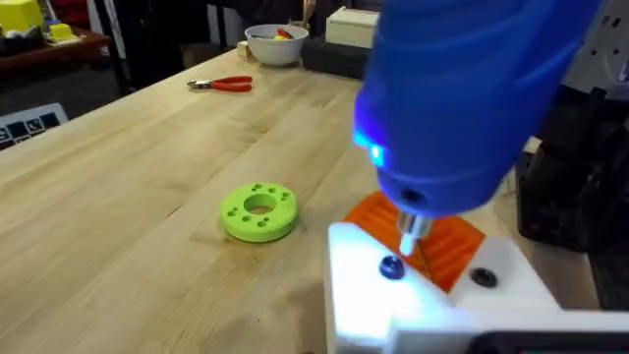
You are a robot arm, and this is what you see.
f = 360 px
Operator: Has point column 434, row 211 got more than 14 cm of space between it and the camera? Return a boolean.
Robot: false
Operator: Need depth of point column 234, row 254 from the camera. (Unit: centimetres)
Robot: 37.6
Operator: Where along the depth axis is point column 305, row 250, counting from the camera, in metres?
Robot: 0.383
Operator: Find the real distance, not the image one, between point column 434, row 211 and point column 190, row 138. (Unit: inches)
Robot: 21.0
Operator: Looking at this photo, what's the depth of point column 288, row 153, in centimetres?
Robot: 54.2
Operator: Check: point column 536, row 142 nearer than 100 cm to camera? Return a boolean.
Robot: true
